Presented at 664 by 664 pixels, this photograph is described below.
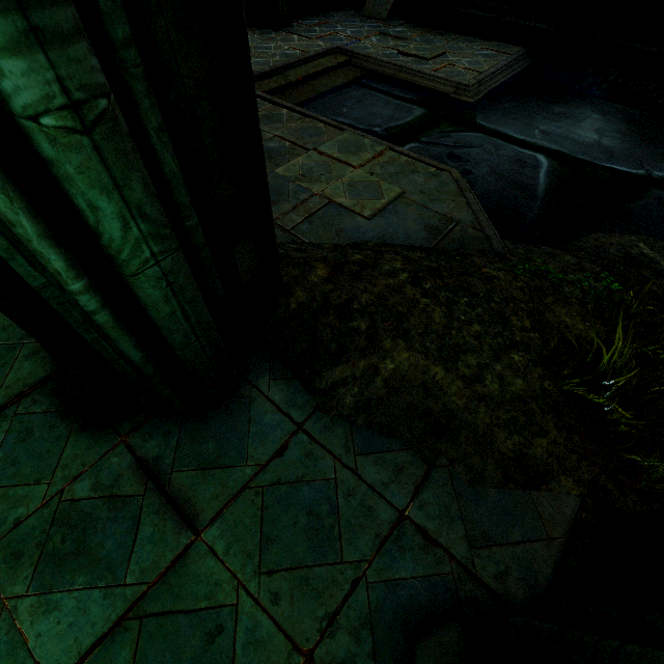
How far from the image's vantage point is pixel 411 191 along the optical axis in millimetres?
4211

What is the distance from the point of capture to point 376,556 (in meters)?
1.82

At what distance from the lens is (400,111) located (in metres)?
6.35

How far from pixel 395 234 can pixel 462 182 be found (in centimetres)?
147

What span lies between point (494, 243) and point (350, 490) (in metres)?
3.03

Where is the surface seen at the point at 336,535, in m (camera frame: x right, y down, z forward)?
(0.03, 1.15, 1.88)

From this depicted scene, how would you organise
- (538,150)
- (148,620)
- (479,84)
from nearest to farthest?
(148,620)
(538,150)
(479,84)

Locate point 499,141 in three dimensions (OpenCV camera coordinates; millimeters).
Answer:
(2902, -3297, 5750)

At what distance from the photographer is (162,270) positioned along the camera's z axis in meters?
1.34

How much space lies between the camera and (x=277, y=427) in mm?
2236

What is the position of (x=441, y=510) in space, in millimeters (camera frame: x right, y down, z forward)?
(636, 1040, 1929)

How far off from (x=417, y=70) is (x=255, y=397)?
7.66 meters

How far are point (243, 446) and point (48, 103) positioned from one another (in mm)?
1876

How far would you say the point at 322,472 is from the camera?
81.4 inches

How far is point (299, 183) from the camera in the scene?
4258mm

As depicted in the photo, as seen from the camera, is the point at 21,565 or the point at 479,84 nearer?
the point at 21,565

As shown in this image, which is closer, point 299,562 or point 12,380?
point 299,562

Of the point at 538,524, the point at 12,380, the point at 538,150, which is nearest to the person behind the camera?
the point at 538,524

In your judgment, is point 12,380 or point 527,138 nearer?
point 12,380

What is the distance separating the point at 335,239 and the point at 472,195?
1931 millimetres

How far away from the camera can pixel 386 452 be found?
214 cm

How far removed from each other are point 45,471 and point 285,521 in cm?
150

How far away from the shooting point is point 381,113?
20.6 ft
